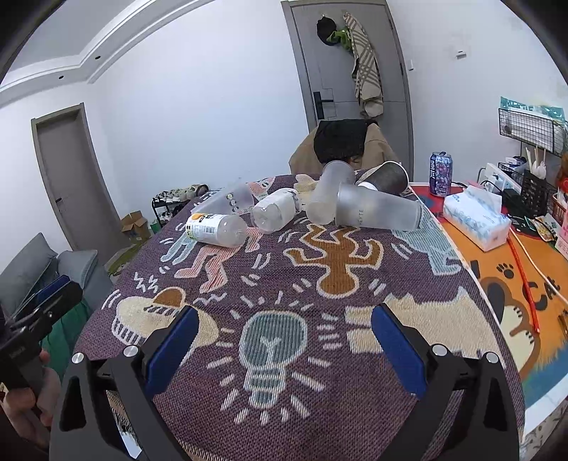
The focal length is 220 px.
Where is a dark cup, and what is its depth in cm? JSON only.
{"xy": [391, 177], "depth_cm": 43.9}
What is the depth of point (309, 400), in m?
0.167
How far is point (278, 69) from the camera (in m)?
1.341
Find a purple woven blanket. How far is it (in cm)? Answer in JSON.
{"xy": [355, 305], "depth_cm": 25.0}
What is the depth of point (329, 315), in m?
0.250
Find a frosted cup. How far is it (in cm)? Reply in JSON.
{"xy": [378, 212], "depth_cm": 35.7}
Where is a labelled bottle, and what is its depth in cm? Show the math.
Position in the image: (217, 228)
Edge pixels: (216, 245), (217, 213)
Span in the image = sqrt((217 - 216)^2 + (245 - 213)^2) = 32 px
True span: about 6.0 cm
Depth = focal length * true span / span in the image = 220 * 6.0 / 32 = 41.2 cm
